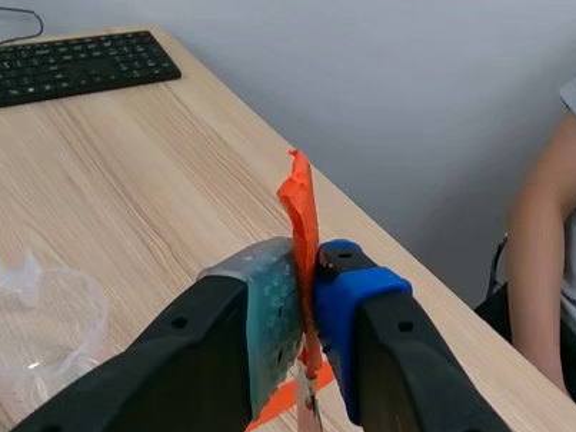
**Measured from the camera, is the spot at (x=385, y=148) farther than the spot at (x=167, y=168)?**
Yep

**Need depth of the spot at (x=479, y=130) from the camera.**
Approx. 95.7 cm

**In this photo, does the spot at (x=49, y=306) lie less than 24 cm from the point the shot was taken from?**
Nope

